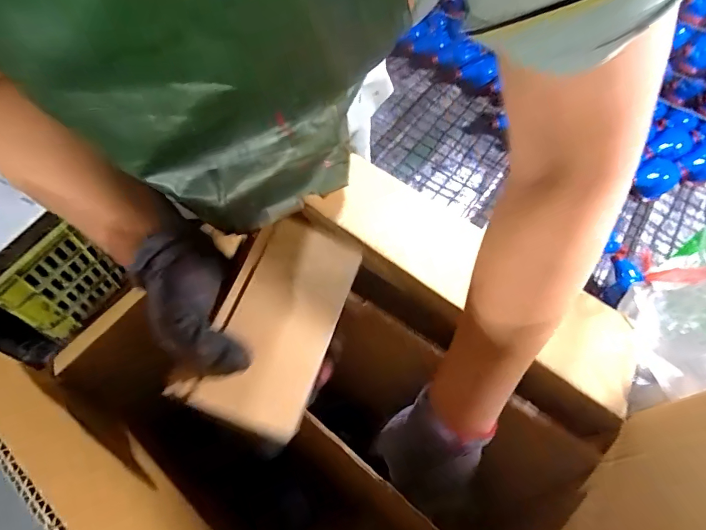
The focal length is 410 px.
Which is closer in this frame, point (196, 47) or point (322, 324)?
point (196, 47)

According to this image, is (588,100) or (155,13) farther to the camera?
(588,100)

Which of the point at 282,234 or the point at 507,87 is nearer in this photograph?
the point at 507,87

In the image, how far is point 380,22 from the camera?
0.233m

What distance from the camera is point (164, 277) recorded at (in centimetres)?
28.7

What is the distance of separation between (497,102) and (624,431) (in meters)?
1.076

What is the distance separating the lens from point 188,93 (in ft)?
0.772

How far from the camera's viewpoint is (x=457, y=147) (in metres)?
1.114

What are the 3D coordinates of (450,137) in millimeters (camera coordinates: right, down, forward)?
(268, -353, 1125)

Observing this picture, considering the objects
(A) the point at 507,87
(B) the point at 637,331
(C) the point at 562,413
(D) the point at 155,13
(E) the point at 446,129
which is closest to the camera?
(D) the point at 155,13

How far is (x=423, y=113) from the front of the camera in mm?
1170

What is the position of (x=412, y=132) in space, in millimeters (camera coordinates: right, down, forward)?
(163, -364, 1124)

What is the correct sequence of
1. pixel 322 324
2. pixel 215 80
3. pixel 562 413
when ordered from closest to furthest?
pixel 215 80
pixel 322 324
pixel 562 413

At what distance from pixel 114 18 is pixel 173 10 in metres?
0.029

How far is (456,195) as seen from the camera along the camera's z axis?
1.051 metres

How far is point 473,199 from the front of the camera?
104.1cm

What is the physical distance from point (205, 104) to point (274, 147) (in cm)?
5.6

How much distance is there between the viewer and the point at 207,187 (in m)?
0.290

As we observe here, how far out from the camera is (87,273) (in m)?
1.042

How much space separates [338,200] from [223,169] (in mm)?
183

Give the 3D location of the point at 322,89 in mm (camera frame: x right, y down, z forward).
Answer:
(-20, -113, 263)

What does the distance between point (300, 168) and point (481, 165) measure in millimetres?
901

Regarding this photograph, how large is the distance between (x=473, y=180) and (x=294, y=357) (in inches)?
34.93
